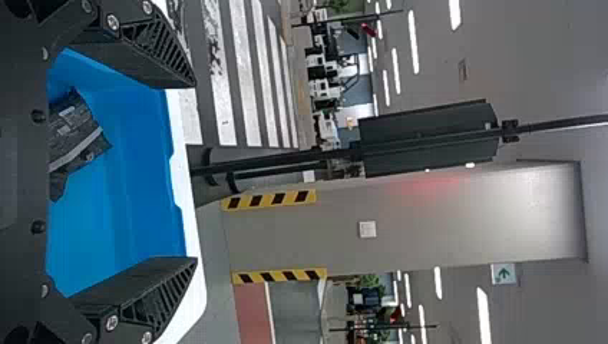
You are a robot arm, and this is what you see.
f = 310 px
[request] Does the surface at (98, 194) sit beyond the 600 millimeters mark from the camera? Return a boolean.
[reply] False
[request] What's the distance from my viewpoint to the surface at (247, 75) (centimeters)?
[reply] 372.4
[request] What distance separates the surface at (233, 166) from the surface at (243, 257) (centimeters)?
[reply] 111.7
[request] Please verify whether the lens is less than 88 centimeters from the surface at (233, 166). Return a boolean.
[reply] False
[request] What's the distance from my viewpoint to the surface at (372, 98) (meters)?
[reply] 10.604
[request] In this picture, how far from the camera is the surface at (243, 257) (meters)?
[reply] 2.571
